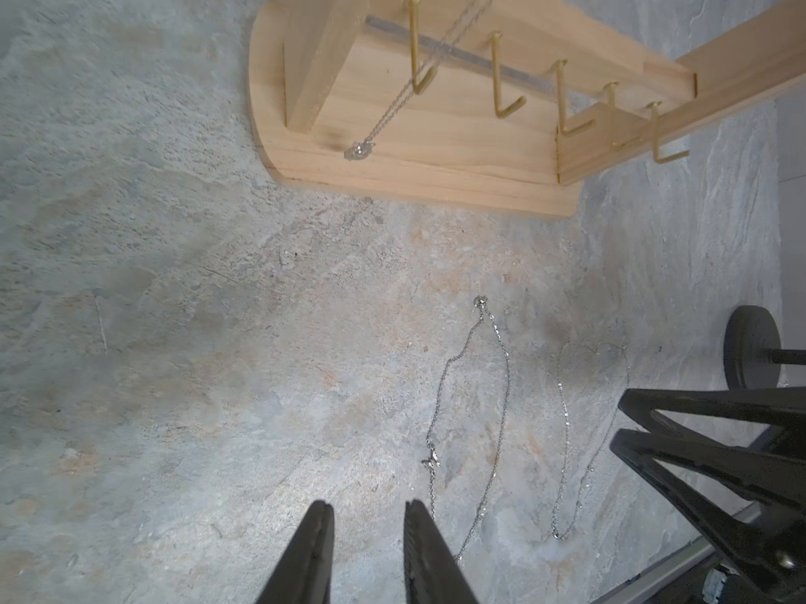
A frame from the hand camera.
Must the jaws be moved left so they line up with the long brass hook near [611, 87]? Return a boolean.
false

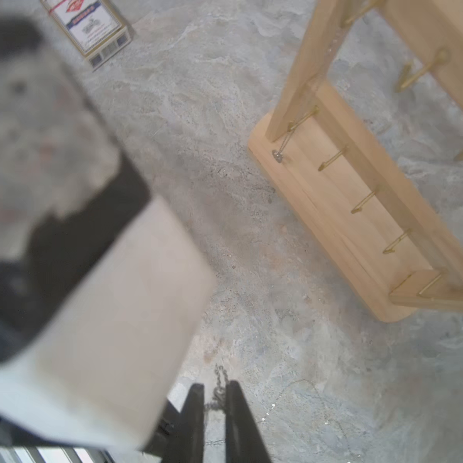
Must the jaws be moved left so they line up with the brass hook near [442, 58]? Return a boolean.
false

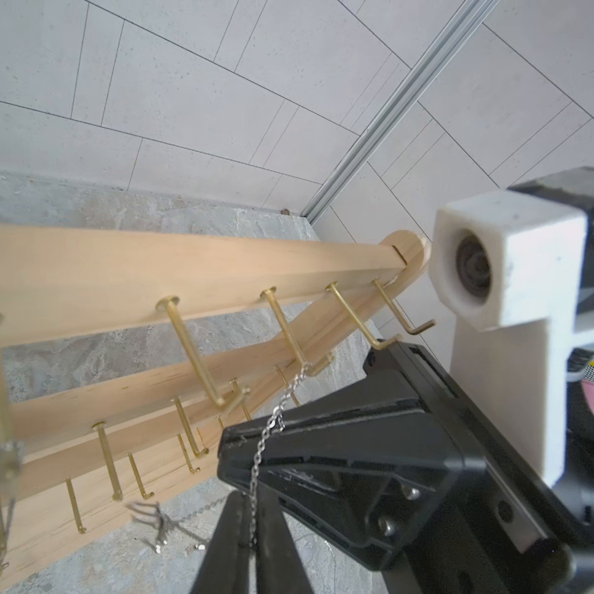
Must the jaws be moved left so they line up with the brass hook near [378, 345]? Return a boolean.
false

